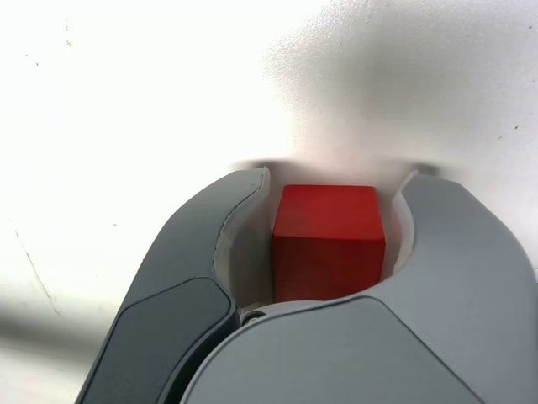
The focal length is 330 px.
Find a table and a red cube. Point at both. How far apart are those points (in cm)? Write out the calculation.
Table: at (126, 109), depth ≈ 14.5 cm
Red cube: at (327, 239), depth ≈ 11.3 cm
Gap across the image ≈ 9.9 cm
Depth gap = 14.5 - 11.3 = 3.2 cm
Straight-line distance = sqrt(gap across the image^2 + depth gap^2) = sqrt(9.9^2 + 3.2^2) = 10.4 cm
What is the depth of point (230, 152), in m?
0.15
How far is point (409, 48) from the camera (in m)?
0.12
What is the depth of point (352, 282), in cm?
12.0
